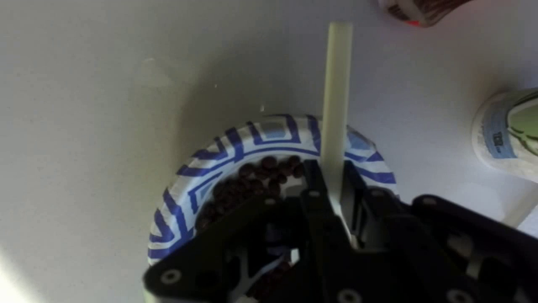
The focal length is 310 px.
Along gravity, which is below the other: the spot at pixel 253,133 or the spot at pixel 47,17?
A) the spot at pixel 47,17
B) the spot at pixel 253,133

A

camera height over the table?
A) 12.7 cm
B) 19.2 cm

B

